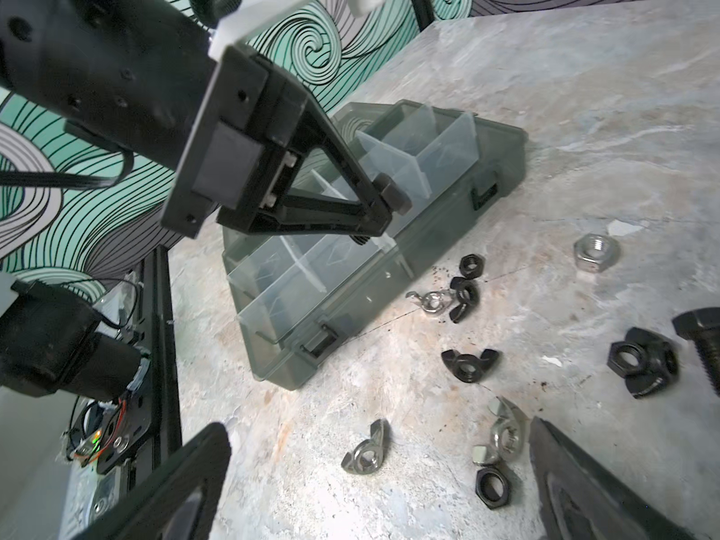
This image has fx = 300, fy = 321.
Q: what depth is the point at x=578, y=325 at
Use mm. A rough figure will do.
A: 196 millimeters
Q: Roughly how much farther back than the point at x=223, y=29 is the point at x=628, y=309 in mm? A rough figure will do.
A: 78 millimeters
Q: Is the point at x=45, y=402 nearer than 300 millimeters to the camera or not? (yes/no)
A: No
